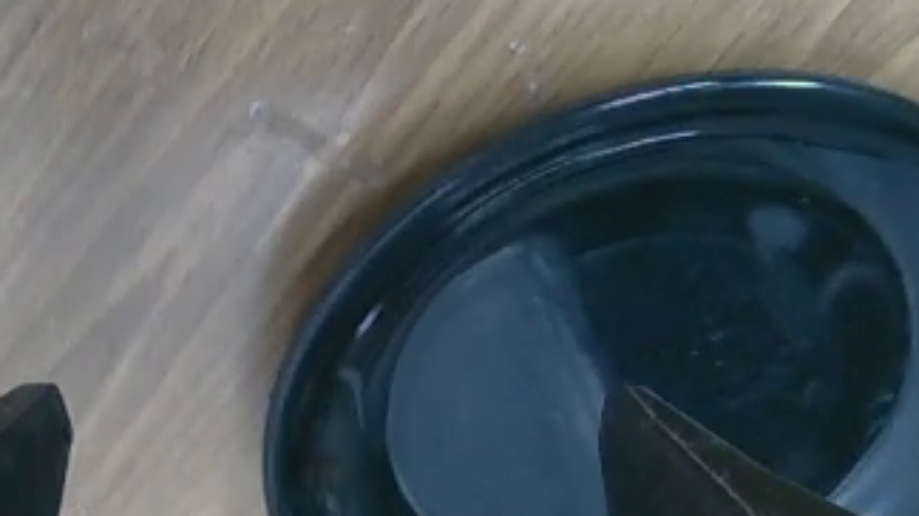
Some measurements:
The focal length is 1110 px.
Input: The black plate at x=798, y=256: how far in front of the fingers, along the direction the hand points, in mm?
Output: 47 millimetres in the pointing direction.
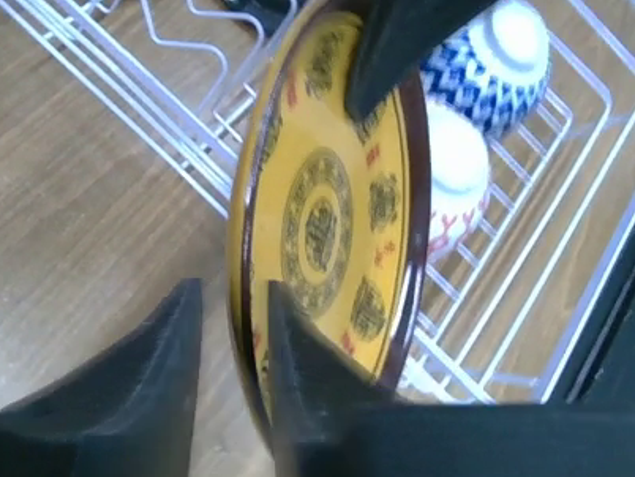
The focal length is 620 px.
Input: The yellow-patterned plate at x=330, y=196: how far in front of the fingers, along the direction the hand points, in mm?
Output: 64 millimetres in the pointing direction.
